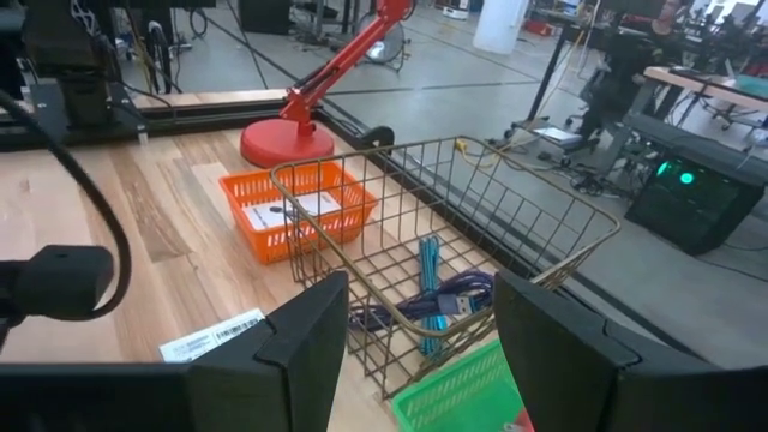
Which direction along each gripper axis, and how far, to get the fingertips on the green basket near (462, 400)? 5.2 centimeters right / 19.5 centimeters down / 15.0 centimeters forward.
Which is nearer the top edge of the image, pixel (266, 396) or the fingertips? The fingertips.
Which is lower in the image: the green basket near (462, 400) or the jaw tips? The green basket near (462, 400).
